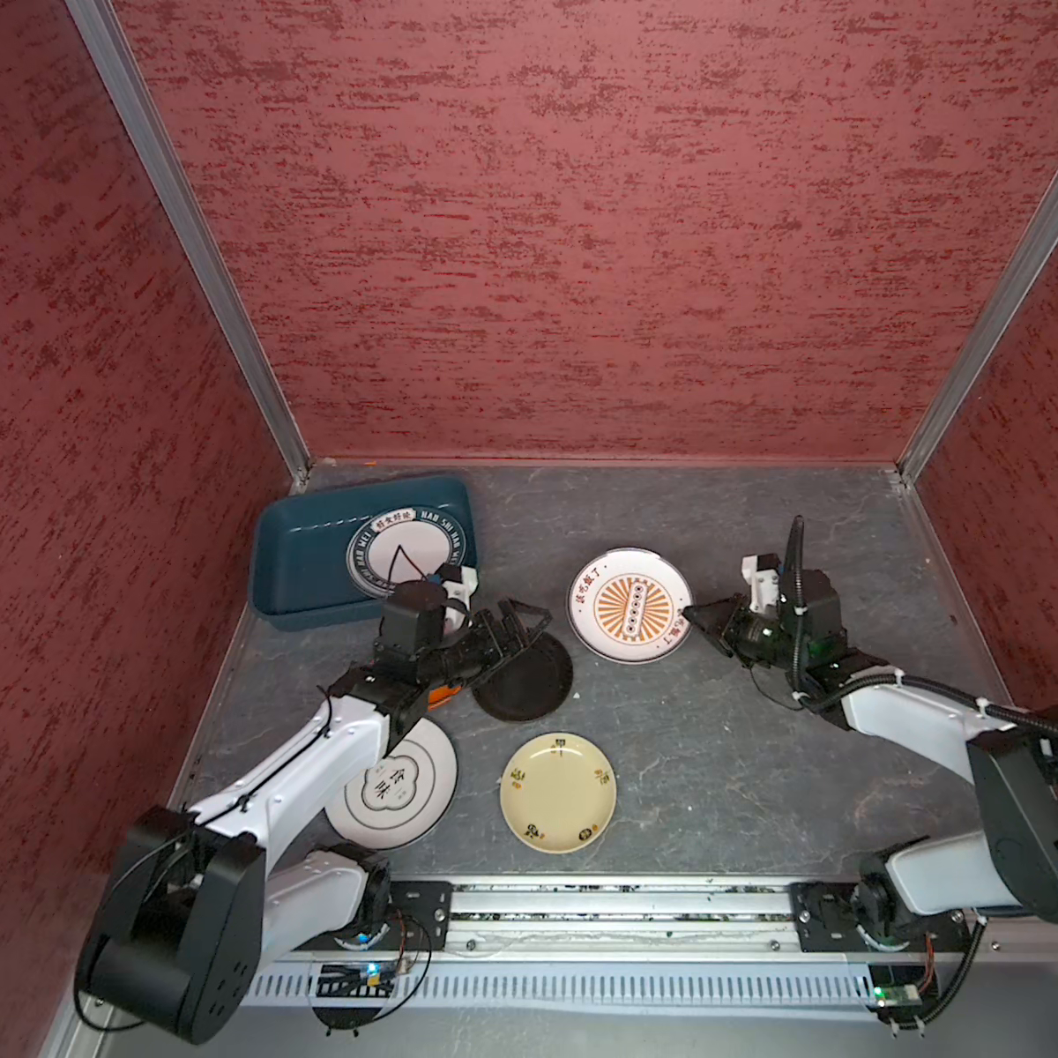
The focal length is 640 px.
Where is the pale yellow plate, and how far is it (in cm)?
(559, 791), 84.7 cm
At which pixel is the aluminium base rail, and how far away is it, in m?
(491, 916), 0.764 m
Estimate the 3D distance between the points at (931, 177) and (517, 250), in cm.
58.4
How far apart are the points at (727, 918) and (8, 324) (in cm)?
101.1
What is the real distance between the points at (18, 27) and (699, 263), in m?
0.824
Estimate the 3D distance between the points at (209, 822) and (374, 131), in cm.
81.1
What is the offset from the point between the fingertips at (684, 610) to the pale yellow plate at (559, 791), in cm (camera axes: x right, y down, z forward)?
-17.5, 23.3, -5.1
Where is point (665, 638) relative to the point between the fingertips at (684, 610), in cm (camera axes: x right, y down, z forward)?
-3.0, 3.7, -1.7
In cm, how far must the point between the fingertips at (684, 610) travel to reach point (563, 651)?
20.1
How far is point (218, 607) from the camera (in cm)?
100.5
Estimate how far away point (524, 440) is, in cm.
124.7
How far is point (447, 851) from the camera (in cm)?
80.1
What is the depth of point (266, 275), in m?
0.988
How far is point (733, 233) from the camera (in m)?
0.925
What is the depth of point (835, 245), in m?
0.945
